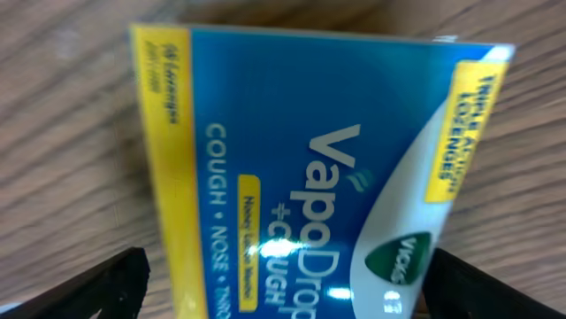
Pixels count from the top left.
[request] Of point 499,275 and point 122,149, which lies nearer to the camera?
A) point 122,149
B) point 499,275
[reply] A
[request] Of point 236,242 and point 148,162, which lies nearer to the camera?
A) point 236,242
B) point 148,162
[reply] A
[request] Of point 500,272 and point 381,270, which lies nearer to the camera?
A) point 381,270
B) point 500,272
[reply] A
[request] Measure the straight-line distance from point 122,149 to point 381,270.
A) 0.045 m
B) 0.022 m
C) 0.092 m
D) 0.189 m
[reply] C
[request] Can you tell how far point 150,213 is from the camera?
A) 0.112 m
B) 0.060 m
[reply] A
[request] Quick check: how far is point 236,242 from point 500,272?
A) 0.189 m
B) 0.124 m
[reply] B
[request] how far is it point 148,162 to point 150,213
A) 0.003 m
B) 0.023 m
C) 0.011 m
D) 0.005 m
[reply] B
